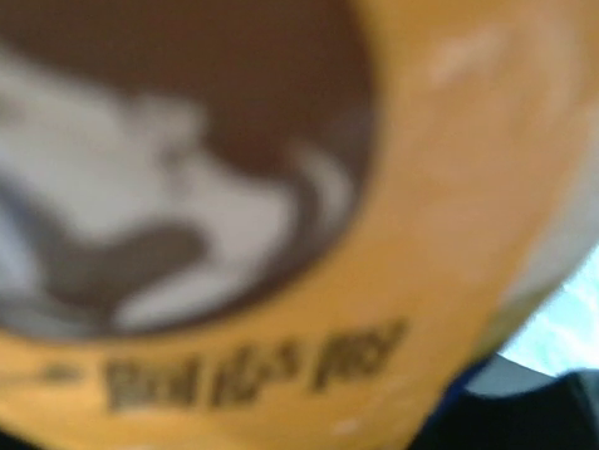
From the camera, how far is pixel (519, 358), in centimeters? 28.3 centimeters.
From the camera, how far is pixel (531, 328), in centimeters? 28.4 centimeters.
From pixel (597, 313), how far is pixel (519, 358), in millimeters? 51 millimeters.
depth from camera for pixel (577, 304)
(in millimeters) 282 millimeters.
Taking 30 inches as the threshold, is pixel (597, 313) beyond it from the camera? No.
